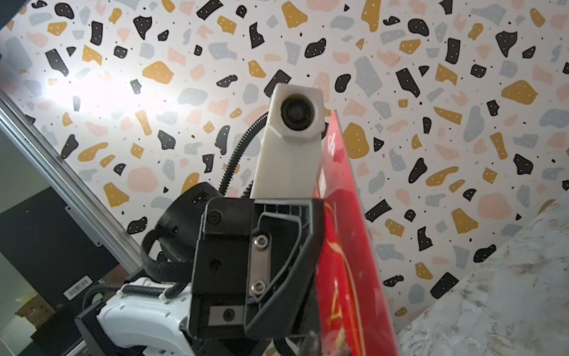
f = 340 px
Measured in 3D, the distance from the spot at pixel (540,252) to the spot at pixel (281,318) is 18.6 inches.
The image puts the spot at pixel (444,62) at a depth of 22.9 inches.
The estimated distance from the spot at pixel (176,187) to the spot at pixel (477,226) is 24.0 inches.
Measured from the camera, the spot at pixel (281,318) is 6.4 inches away.
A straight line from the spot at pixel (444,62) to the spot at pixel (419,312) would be 18.2 inches long.
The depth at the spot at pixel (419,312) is 25.6 inches.
